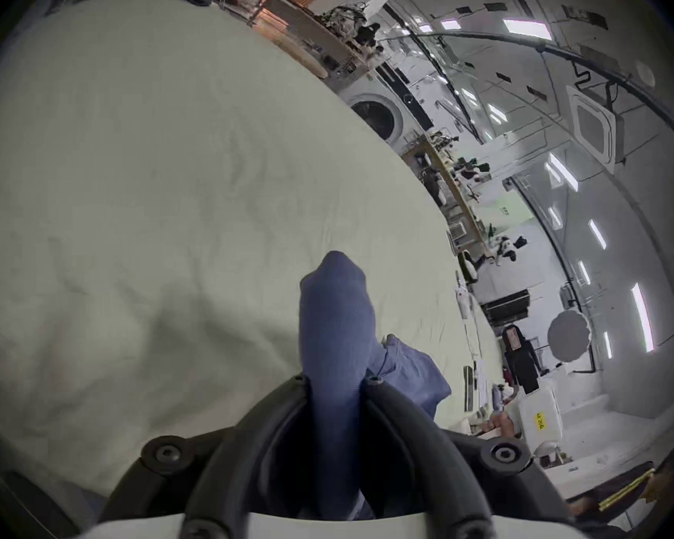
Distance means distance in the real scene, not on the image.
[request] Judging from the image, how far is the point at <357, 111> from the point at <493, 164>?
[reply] 634.8 cm
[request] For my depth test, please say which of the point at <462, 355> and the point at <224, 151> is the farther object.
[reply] the point at <462, 355>
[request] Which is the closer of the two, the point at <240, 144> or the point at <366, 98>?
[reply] the point at <240, 144>
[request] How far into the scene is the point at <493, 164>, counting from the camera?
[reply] 510.0 cm
